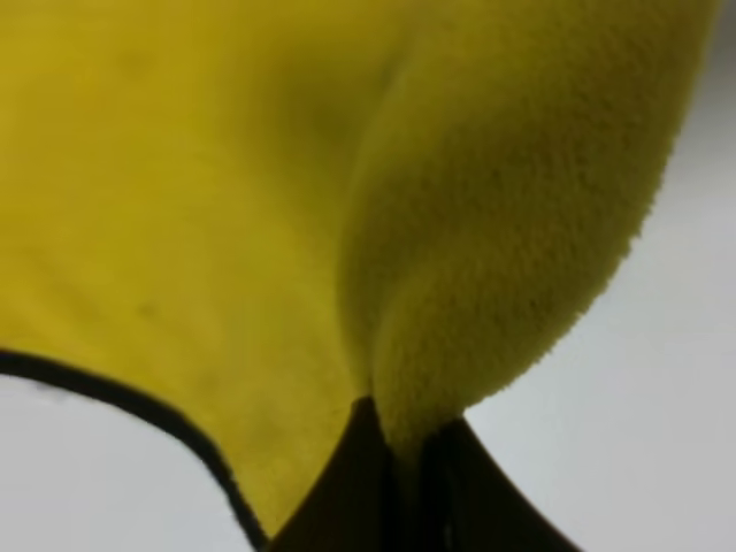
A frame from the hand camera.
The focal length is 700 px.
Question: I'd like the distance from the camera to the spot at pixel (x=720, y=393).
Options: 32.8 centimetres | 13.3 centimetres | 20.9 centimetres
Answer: 20.9 centimetres

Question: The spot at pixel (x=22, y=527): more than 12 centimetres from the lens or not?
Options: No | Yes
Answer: Yes

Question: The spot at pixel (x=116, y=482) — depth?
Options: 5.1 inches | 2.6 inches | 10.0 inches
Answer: 10.0 inches

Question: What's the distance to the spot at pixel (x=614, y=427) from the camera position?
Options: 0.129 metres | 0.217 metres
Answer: 0.217 metres

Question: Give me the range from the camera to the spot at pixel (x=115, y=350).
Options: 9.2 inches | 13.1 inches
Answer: 9.2 inches

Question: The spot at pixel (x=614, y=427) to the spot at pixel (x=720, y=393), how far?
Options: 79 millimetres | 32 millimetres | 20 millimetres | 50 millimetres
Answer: 32 millimetres

